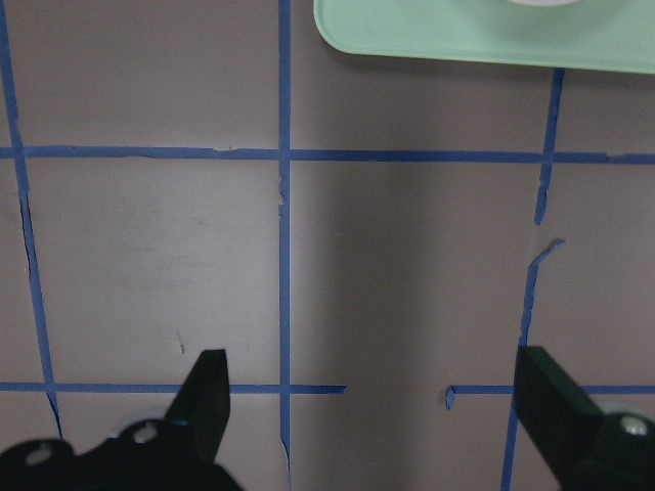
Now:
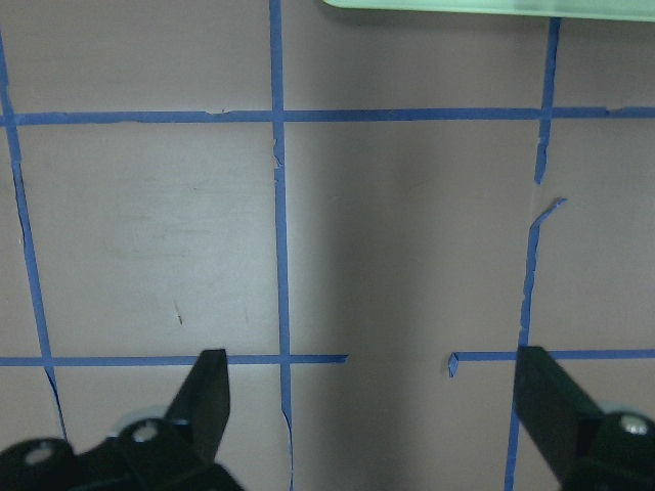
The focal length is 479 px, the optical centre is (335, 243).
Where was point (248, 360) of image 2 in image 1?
[248, 389]
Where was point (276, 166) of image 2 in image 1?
[281, 202]
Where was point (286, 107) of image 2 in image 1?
[292, 147]
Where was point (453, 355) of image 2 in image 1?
[451, 388]
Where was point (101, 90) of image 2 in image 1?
[110, 125]
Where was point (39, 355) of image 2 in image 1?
[42, 381]
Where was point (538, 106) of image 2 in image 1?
[540, 151]
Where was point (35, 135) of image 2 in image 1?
[43, 167]
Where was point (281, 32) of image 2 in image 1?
[290, 73]
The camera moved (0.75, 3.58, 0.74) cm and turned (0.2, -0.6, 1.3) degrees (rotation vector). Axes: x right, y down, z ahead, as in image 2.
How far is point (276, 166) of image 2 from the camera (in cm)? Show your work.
Match in image 1: (281, 202)
Lens distortion: small
Corrected for the turn = (281, 202) rotated by (-0.2, 0.6, -1.3) degrees = (285, 205)
Parallax in y = 205 - 166 = 39 px
Pixels from centre = 205 - 243 = -38 px
Depth = (focal length * move down - pixels from centre * move ahead) / parallax = (479 * 3.58 - (-38) * 0.74) / 39 = (1714.82 - (-28.12)) / 39 = 1742.94 / 39 = 44.7 cm
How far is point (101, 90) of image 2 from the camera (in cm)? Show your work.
Match in image 1: (110, 125)
Lens distortion: small
Corrected for the turn = (110, 125) rotated by (-0.2, 0.6, -1.3) degrees = (114, 132)
Parallax in y = 132 - 90 = 42 px
Pixels from centre = 132 - 243 = -111 px
Depth = (focal length * move down - pixels from centre * move ahead) / parallax = (479 * 3.58 - (-111) * 0.74) / 42 = (1714.82 - (-82.14)) / 42 = 1796.96 / 42 = 42.8 cm
